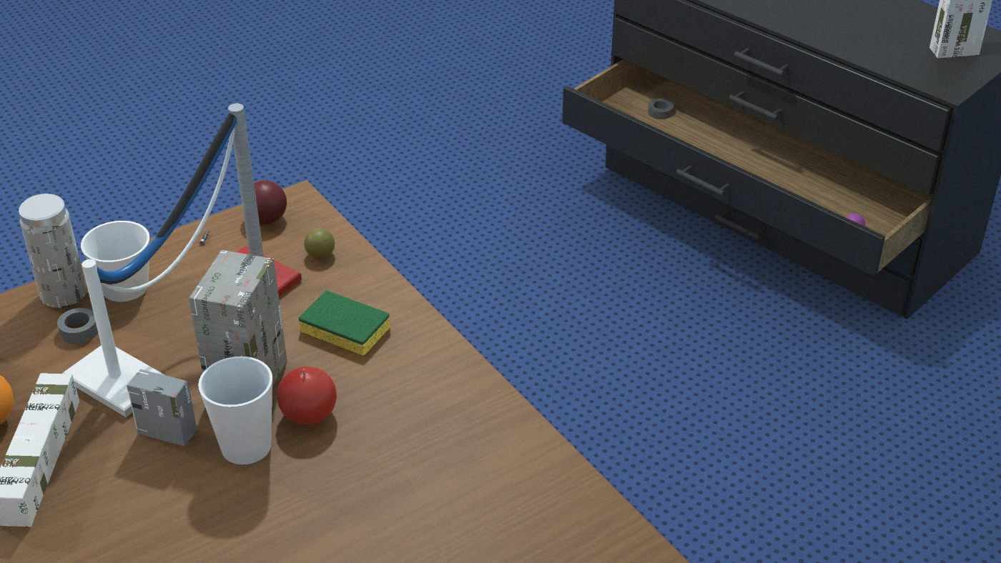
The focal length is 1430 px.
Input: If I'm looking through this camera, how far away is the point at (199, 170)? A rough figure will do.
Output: 1.8 m.
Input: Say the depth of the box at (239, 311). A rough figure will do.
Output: 1.7 m.
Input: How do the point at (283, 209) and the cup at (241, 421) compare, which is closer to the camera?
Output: The cup at (241, 421).
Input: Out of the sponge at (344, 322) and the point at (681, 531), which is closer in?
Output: The sponge at (344, 322).
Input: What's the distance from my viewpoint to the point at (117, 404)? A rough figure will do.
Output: 1.8 m.
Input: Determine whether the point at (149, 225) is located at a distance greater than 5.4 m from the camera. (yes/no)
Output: No.
